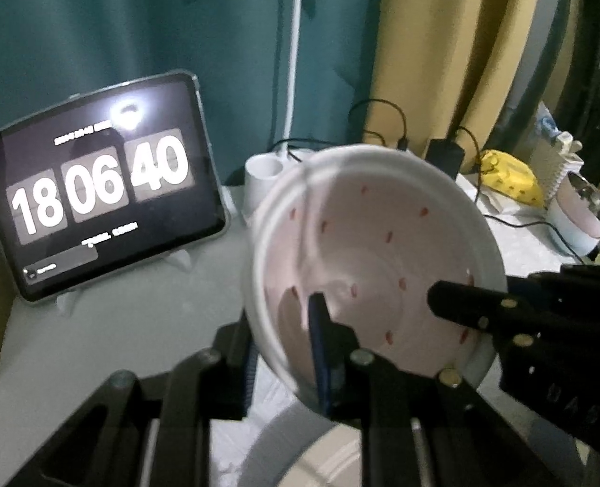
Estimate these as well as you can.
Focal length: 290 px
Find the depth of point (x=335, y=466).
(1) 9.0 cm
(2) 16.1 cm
(2) 16.1 cm
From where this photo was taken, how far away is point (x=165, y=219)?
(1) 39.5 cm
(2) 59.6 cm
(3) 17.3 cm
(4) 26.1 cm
(4) 26.1 cm
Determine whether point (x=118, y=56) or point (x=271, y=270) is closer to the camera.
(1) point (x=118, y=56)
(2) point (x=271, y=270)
(2) point (x=271, y=270)
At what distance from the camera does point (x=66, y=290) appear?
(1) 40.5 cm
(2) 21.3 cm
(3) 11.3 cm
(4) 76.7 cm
(2) 21.3 cm
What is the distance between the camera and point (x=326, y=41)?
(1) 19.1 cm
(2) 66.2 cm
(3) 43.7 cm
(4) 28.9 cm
(4) 28.9 cm
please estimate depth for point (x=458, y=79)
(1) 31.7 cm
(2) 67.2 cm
(1) 31.7 cm
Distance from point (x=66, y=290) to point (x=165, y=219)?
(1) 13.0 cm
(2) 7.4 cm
(1) 13.0 cm
